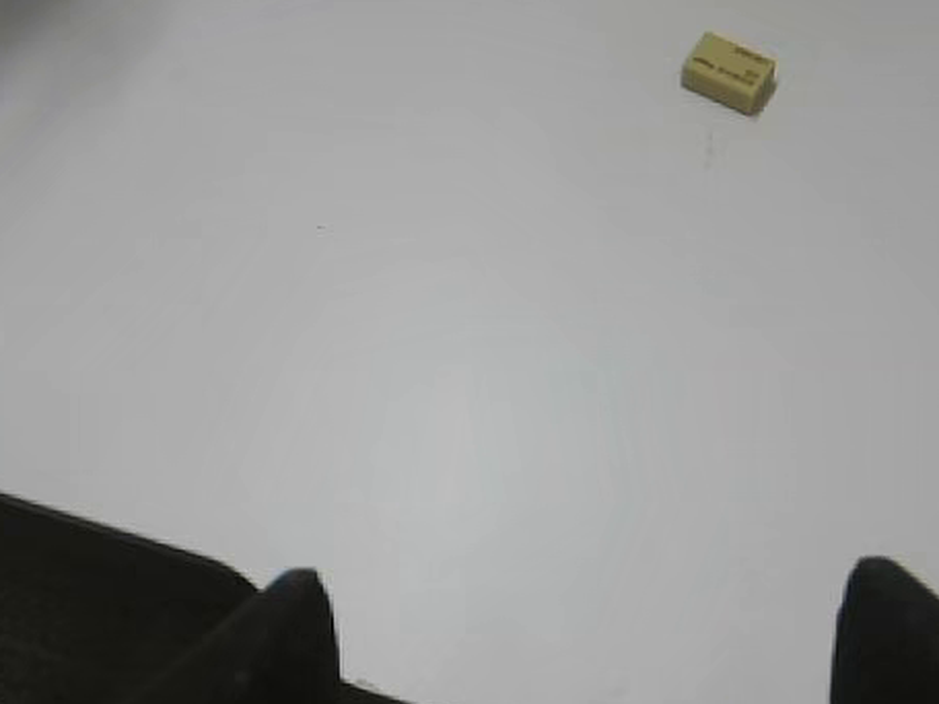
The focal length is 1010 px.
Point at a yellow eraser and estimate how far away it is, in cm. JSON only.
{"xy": [727, 73], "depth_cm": 39.5}
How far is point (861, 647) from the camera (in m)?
0.112
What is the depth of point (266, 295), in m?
0.365
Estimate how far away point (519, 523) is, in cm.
32.9
